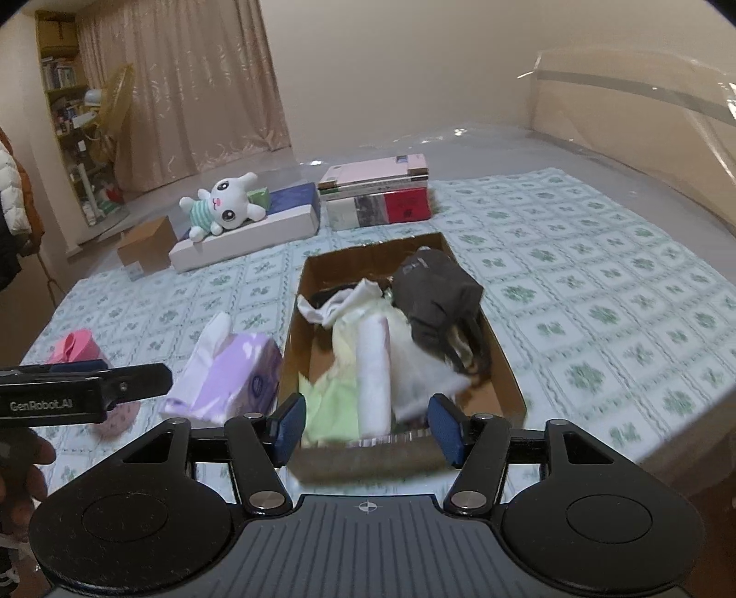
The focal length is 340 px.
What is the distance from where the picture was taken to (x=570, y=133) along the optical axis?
3.873ft

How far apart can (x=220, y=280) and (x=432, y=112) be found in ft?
4.205

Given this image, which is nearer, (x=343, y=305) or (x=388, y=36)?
(x=343, y=305)

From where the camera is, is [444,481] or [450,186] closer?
[444,481]

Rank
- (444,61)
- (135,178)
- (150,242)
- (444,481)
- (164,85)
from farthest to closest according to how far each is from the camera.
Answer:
(135,178) > (164,85) > (444,61) > (150,242) > (444,481)

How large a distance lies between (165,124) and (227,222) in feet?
6.090

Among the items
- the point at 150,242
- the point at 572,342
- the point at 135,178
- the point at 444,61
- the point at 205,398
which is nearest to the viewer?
the point at 205,398

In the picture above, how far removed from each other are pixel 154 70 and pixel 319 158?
1535 millimetres

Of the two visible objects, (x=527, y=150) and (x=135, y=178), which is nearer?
(x=527, y=150)

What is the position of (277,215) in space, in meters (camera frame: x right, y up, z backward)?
(-0.198, 0.228, -0.725)

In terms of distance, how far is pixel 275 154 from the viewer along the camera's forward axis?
184.9 cm

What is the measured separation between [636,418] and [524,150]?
46.87 inches

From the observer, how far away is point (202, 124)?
182.9 centimetres

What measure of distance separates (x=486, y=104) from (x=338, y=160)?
808mm

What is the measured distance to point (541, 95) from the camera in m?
1.285

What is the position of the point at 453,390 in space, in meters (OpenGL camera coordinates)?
(0.082, -0.069, -0.314)

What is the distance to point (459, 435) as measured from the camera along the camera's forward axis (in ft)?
0.300

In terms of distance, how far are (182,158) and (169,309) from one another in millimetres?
1908

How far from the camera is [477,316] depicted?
35.5cm

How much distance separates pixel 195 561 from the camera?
0.038 meters

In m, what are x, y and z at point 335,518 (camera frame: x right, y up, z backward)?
(-0.005, -0.035, -0.053)

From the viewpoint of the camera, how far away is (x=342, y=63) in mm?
1196

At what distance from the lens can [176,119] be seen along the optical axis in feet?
5.777
